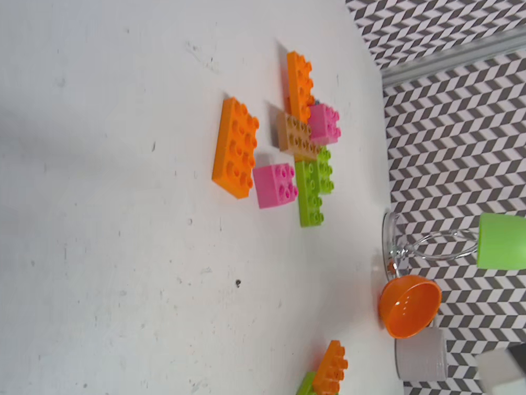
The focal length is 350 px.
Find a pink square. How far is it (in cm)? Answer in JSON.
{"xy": [273, 185], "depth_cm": 29.0}
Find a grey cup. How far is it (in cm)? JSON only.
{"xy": [422, 353], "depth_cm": 65.6}
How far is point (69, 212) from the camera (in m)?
0.16
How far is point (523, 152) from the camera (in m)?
0.74
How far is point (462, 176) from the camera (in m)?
0.79
